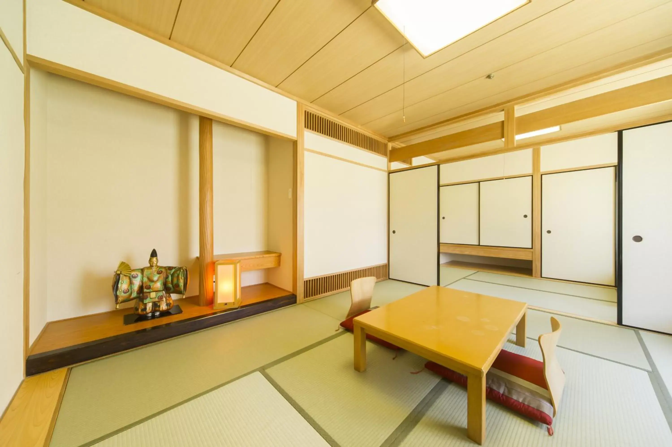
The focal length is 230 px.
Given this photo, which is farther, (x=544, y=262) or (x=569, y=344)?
(x=544, y=262)

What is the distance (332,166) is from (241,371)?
9.24ft

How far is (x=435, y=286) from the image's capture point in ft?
8.28

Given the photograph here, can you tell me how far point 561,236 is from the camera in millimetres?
4379

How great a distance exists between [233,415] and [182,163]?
280 cm

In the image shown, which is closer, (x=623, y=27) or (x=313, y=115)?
(x=623, y=27)

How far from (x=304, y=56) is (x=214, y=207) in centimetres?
218

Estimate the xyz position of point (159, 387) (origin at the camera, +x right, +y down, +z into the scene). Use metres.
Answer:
(-1.20, 1.11, 1.56)

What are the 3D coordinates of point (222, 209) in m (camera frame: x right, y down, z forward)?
(-1.61, -0.19, 3.25)

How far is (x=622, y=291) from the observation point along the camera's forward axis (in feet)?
8.16

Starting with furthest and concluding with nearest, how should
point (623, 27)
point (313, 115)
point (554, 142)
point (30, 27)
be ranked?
point (554, 142), point (313, 115), point (623, 27), point (30, 27)

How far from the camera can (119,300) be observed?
84.4 inches

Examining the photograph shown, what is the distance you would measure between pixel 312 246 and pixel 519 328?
2457 millimetres

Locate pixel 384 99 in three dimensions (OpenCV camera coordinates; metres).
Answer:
(0.67, -1.72, 3.18)

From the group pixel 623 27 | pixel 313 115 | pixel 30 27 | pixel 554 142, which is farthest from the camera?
pixel 554 142

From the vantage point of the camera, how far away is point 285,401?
143 cm

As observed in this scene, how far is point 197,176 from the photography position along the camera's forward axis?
299 centimetres

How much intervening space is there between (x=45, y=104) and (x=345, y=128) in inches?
132

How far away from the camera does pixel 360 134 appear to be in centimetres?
410

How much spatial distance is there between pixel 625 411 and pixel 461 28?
9.48 ft

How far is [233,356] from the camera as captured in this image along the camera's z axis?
1924 mm

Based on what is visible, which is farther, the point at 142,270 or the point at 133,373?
the point at 142,270

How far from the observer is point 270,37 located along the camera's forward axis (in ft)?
7.02
